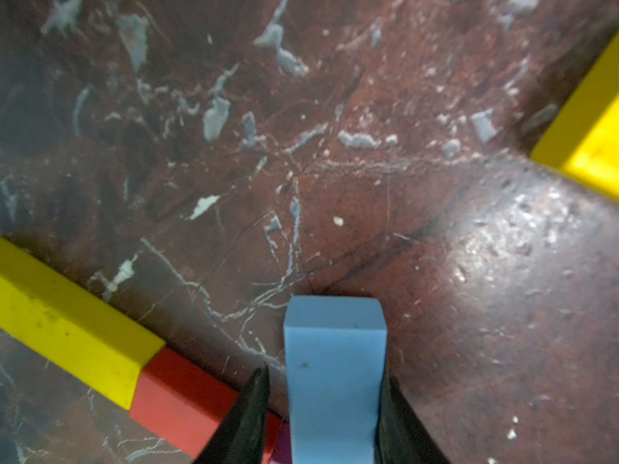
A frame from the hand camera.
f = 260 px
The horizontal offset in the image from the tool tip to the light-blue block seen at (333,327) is 0.4 cm right.
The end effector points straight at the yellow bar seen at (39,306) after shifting 11.2 cm left and 1.6 cm up.
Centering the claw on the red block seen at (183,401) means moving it 5.3 cm left and 1.5 cm down.
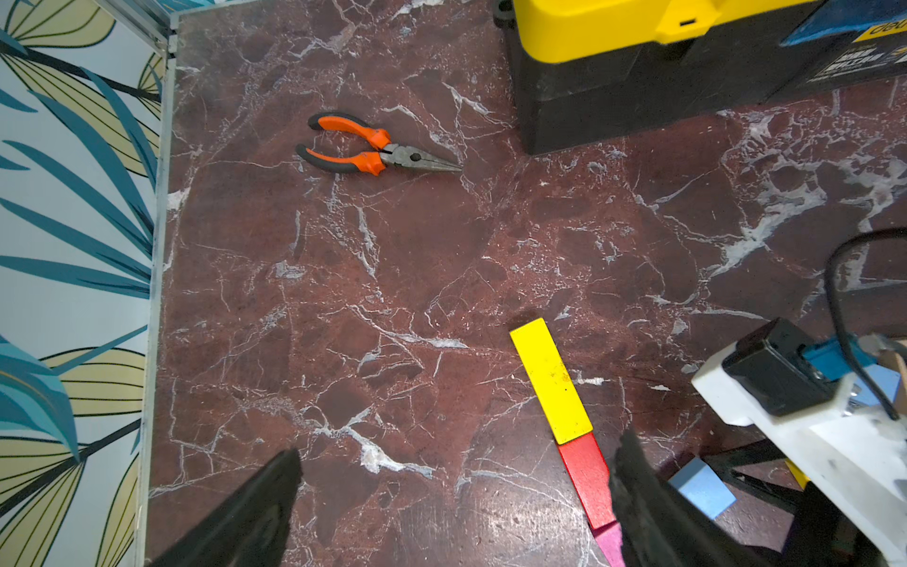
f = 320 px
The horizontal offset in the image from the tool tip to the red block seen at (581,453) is 9.9 cm right.
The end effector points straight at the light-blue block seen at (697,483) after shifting 18.1 cm right and 14.2 cm down.
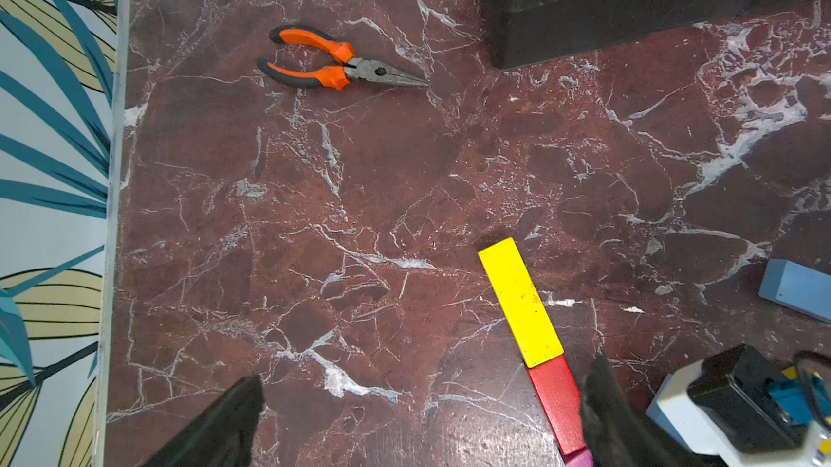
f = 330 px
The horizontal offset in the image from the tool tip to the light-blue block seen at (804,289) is 27.5 cm right.
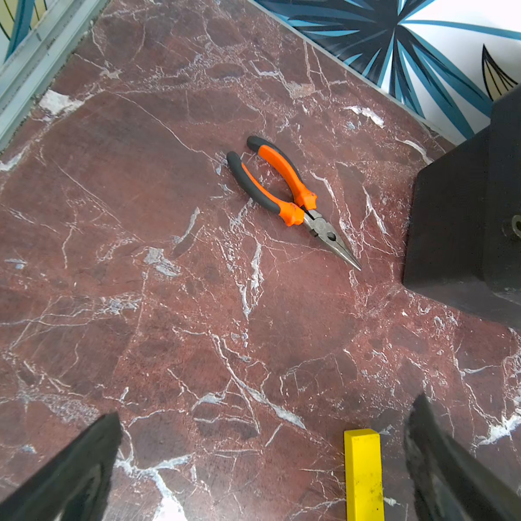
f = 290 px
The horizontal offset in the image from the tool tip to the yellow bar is 9.1 cm right.
